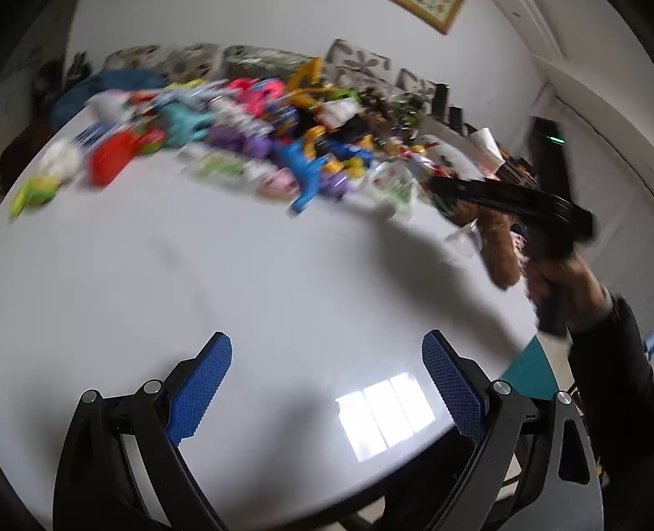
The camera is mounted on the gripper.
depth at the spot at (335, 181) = 0.285 m
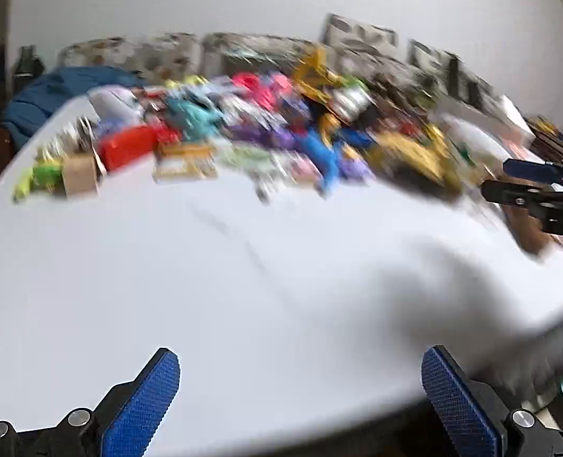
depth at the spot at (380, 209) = 0.354 m
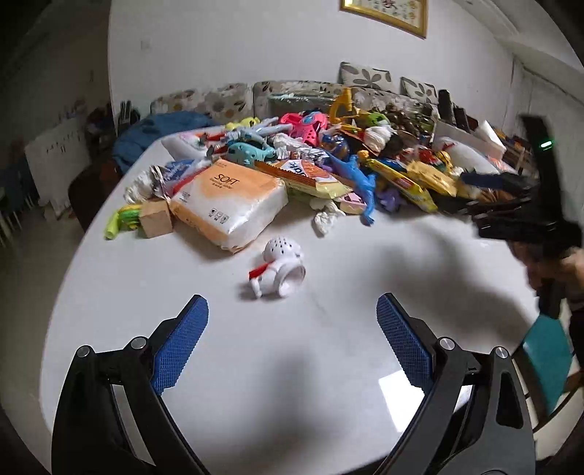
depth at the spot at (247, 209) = 0.204 m
